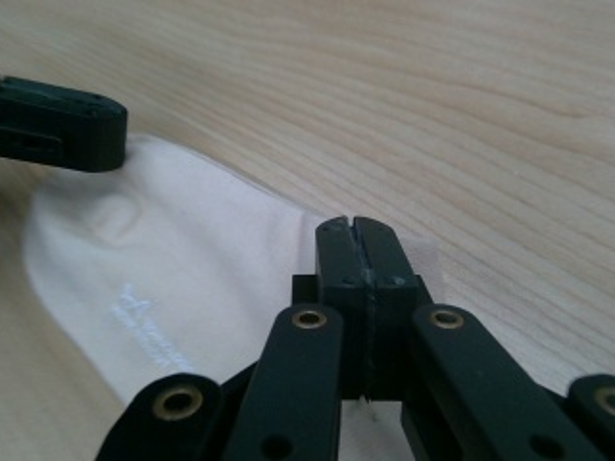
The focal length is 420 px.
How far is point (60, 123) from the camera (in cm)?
14.3
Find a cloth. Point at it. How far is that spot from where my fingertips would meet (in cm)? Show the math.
Where the fingertips would meet: at (351, 254), depth: about 11.2 cm
Cloth: at (168, 246), depth: about 15.9 cm
Forward = object depth - fingertip depth = 15.9 - 11.2 = 4.7 cm
Right of the fingertips: about -6.6 cm
Down from the fingertips: about 0.0 cm
Total distance = sqrt(forward^2 + right^2 + down^2) = sqrt(4.7^2 + (-6.6)^2 + 0.0^2) = 8.1 cm
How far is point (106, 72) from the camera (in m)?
0.229
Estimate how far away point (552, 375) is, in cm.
11.1
